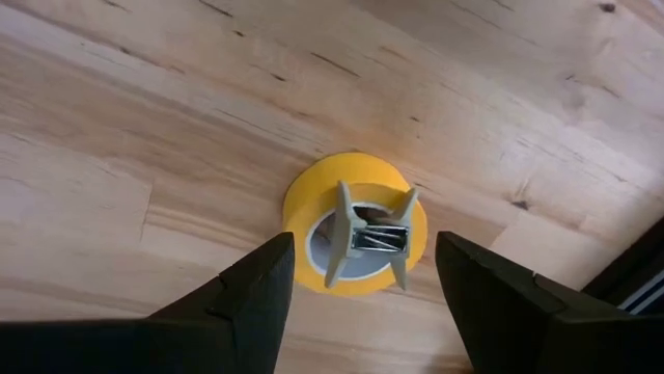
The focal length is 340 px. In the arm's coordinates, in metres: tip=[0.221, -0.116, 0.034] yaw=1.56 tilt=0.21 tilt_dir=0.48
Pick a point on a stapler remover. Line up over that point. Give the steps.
Stapler remover: at (370, 237)
Going straight down, the gripper lands at: (367, 225)
Error right in the image ≈ 0.001 m
Error up in the image ≈ -0.005 m
Image right, in the arm's axes = (cos(yaw), sin(yaw)) = (cos(1.56), sin(1.56)) = (0.011, 1.000)
Image up, in the arm's axes = (-sin(yaw), cos(yaw)) = (-1.000, 0.011)
Move = error right × image right + error up × image up = 0.001 × (0.011, 1.000) + (-0.005) × (-1.000, 0.011) = (0.005, 0.001) m
New position = tip + move = (0.221, -0.116) + (0.005, 0.001) = (0.226, -0.115) m
Length of the move = √(0.005² + 0.001²) = 0.005 m
Already lined up (within 0.02 m)? 0.005 < 0.02, so yes
